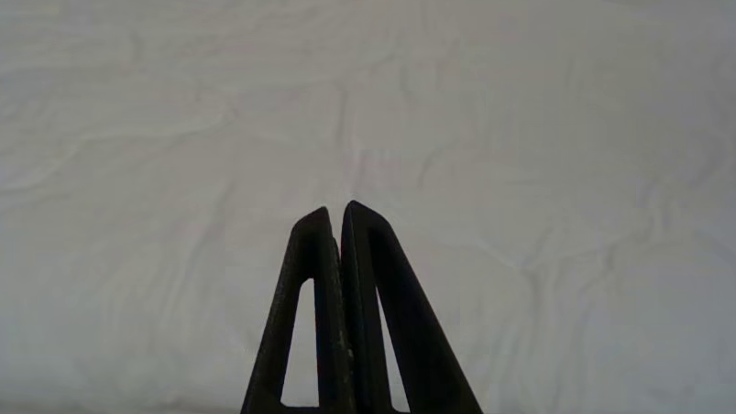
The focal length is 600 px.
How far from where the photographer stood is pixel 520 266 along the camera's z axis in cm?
52.8

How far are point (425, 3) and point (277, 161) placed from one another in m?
0.565

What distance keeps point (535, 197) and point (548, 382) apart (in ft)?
0.715

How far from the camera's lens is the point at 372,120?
70.2cm

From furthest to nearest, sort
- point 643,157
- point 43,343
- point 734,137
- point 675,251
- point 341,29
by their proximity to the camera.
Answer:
point 341,29
point 734,137
point 643,157
point 675,251
point 43,343

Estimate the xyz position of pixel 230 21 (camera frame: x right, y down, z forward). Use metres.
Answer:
(-0.210, -0.279, 0.893)

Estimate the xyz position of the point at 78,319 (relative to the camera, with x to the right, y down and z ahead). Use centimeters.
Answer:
(-21.9, 8.4, 41.6)

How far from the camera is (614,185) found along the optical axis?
656mm

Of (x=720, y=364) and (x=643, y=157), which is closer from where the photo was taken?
(x=720, y=364)

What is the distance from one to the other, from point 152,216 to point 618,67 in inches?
28.08

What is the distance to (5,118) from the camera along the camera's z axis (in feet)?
1.966

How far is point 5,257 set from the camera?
445 millimetres

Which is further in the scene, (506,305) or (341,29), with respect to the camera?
(341,29)

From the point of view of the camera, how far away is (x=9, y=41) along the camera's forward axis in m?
0.748

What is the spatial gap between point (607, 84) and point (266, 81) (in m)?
0.465

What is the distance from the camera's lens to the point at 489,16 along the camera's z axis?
40.70 inches

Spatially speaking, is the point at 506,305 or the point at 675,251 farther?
the point at 675,251

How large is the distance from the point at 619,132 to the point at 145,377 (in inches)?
24.14

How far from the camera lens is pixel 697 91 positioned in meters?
0.882

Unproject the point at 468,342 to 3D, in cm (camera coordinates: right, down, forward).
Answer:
(7.4, 10.3, 45.6)

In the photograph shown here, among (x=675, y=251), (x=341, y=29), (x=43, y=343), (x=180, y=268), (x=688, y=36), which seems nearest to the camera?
(x=43, y=343)

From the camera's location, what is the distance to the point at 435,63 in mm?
856

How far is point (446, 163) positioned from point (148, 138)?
0.315 m
